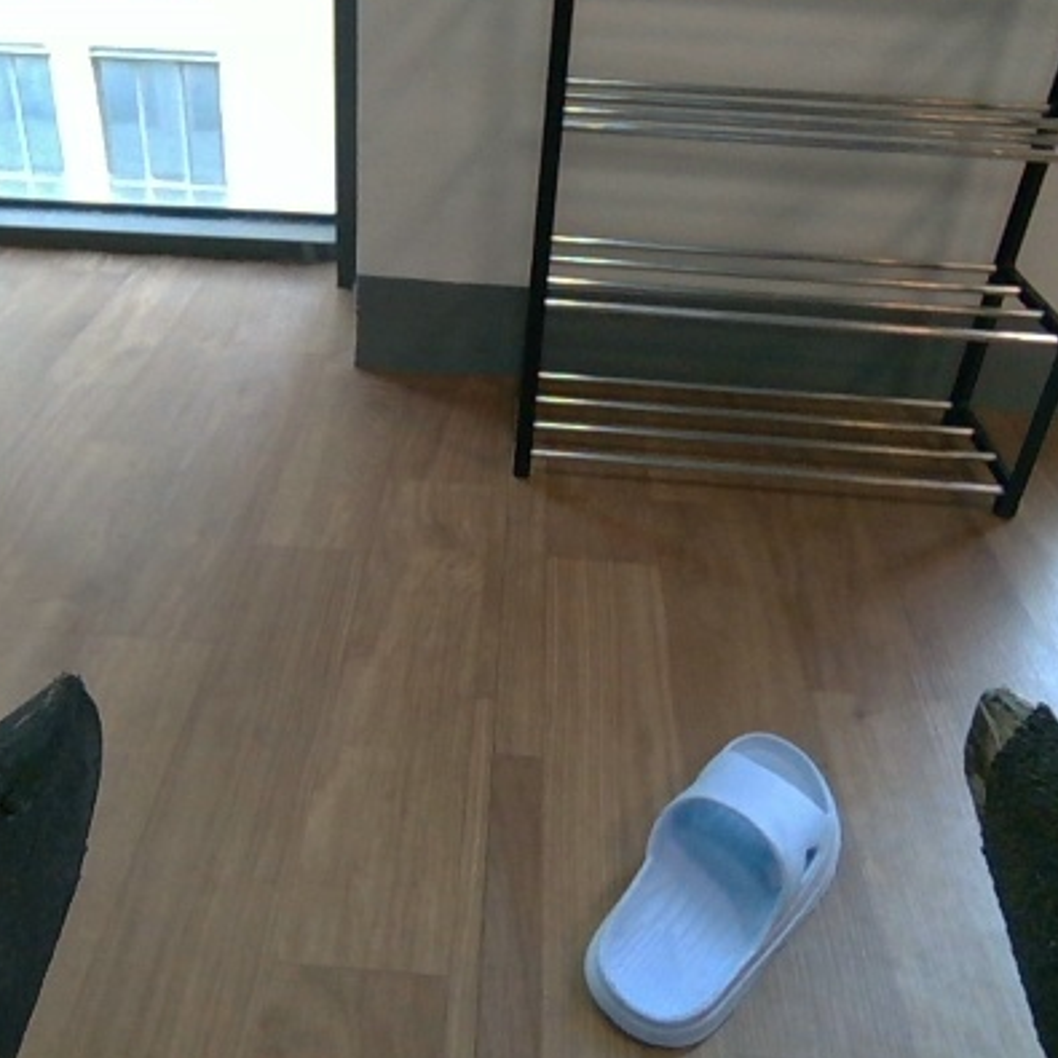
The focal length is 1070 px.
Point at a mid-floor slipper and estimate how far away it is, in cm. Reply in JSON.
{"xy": [740, 861], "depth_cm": 64.9}
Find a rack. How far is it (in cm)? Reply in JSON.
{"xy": [579, 419], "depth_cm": 118.1}
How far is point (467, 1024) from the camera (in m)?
0.62
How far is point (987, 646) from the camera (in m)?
0.87
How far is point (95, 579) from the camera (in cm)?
94.8
